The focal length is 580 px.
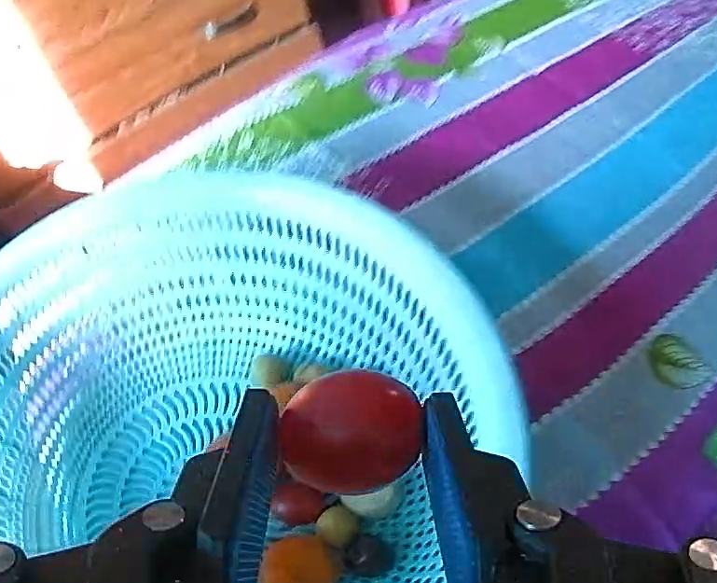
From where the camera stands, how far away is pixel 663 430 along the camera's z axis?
31.4 cm

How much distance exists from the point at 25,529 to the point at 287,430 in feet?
1.004

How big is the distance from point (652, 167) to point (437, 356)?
279 millimetres

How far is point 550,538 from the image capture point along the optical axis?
7.3 centimetres

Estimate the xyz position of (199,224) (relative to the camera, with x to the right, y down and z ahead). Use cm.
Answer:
(-9.9, -4.1, 34.6)

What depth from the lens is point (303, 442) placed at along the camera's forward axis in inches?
4.51

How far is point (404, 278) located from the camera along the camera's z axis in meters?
0.295

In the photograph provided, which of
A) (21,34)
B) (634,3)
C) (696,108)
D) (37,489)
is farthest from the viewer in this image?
(21,34)

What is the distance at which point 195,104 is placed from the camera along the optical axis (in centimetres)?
109.1

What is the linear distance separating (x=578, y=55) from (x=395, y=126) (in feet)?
0.692

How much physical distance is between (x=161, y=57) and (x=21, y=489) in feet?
2.954

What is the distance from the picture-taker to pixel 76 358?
1.195 feet

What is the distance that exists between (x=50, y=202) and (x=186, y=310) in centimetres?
84.6

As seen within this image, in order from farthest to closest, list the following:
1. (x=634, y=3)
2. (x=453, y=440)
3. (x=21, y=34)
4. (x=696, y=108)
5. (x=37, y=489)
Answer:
(x=21, y=34)
(x=634, y=3)
(x=696, y=108)
(x=37, y=489)
(x=453, y=440)

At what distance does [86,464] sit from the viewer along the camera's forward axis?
347 mm

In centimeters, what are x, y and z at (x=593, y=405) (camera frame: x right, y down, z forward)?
(14.6, 7.2, 33.1)

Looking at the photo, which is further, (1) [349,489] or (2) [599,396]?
(2) [599,396]

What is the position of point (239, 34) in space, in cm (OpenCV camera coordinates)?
(-23.9, -51.2, 104.9)

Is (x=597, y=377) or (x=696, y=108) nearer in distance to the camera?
(x=597, y=377)

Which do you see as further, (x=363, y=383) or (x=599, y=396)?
(x=599, y=396)

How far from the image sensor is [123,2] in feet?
2.868

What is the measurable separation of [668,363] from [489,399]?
0.176 metres

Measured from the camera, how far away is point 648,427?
317 mm
